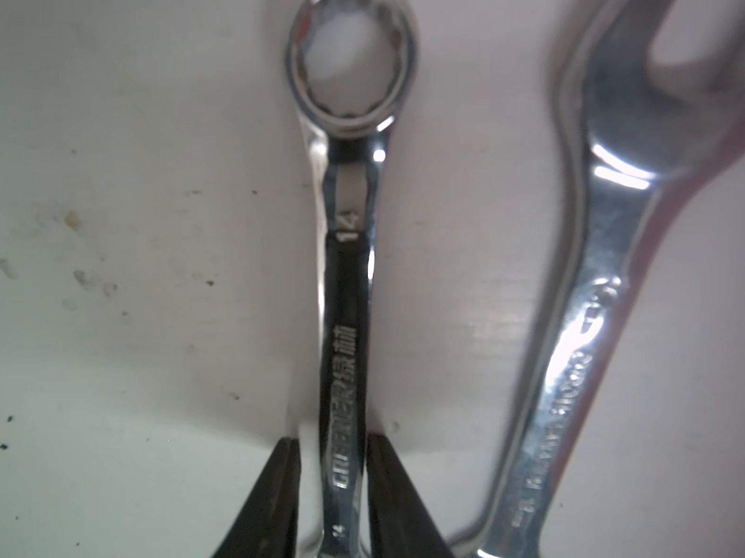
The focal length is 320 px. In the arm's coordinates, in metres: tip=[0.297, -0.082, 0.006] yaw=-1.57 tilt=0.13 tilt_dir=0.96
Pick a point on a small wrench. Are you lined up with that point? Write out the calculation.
Small wrench: pixel (344, 288)
Where the gripper would land: (336, 450)
Offset right in the picture ≈ 0.003 m
Offset up in the picture ≈ 0.053 m
Picture right, in the arm's axes = (cos(yaw), sin(yaw)) = (cos(-1.57), sin(-1.57)) = (0.001, -1.000)
Picture up, in the arm's axes = (-sin(yaw), cos(yaw)) = (1.000, 0.001)
Move = offset right · picture right + offset up · picture up = 0.003 · (0.001, -1.000) + 0.053 · (1.000, 0.001) = (0.053, -0.003) m
Goal = tip + move = (0.297, -0.082) + (0.053, -0.003) = (0.350, -0.085) m
Distance to move = √(0.053² + (-0.003)²) = 0.053 m
Lined up (within 0.02 m)? 0.053 ≥ 0.02, so no
